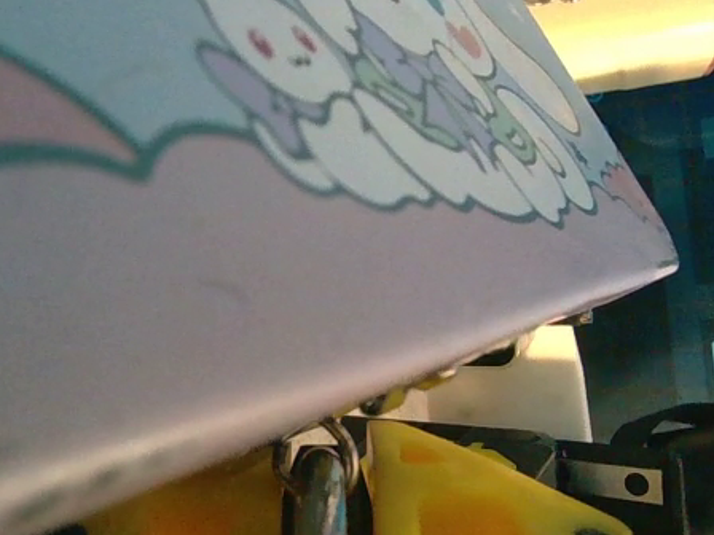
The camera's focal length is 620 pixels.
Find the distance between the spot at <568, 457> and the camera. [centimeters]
About 18.7 centimeters.
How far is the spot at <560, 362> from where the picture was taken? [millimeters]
197 millimeters.
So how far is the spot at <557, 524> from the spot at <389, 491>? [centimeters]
Roughly 1.8 centimeters in a straight line.
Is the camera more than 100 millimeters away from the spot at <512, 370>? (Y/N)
Y.
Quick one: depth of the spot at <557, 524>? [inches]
2.6 inches, roughly.
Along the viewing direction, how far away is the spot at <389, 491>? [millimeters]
72 millimeters from the camera.
